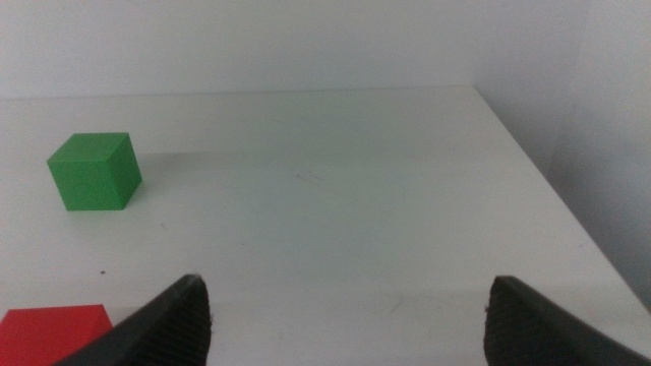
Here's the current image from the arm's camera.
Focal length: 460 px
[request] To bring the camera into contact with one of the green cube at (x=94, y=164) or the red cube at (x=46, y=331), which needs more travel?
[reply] The green cube.
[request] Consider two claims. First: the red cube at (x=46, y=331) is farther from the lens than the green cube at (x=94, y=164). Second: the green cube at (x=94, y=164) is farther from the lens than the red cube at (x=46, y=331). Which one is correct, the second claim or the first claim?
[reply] The second claim.
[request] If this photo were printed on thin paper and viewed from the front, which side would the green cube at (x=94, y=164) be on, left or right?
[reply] Left.
